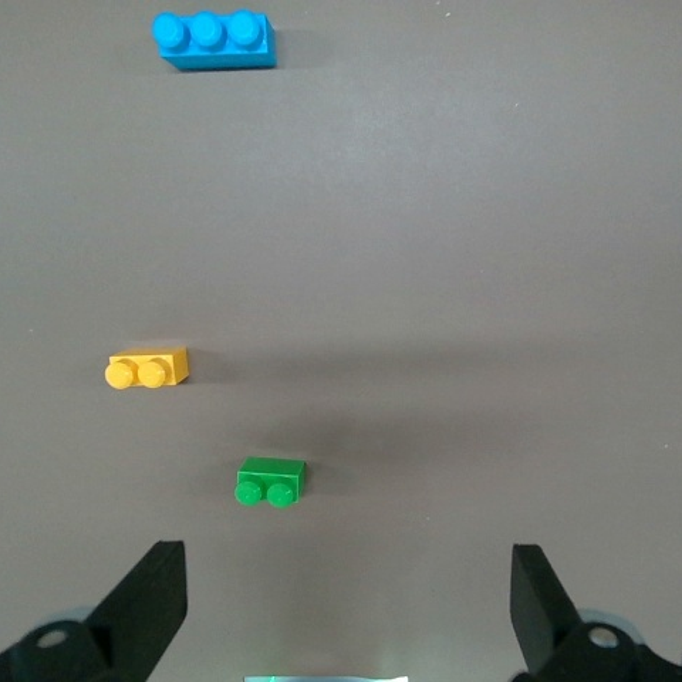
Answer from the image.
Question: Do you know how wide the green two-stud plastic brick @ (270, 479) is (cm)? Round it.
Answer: 6 centimeters, roughly.

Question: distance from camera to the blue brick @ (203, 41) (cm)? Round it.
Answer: Close to 46 centimeters.

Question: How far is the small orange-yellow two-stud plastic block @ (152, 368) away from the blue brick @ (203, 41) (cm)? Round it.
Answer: 29 centimeters

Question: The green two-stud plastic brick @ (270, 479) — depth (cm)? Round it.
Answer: 56 centimeters, roughly.

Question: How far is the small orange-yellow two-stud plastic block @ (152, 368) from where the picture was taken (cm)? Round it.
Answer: I'd say 52 centimeters.

